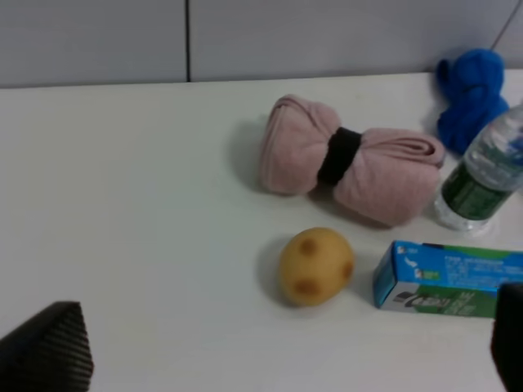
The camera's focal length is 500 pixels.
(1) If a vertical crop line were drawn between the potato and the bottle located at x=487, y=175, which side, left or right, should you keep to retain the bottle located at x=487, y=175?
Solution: Right.
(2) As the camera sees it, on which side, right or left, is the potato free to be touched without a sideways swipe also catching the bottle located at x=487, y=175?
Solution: Left.
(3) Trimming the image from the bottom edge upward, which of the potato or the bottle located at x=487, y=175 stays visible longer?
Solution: The bottle.
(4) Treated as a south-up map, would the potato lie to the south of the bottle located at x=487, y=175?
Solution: No.
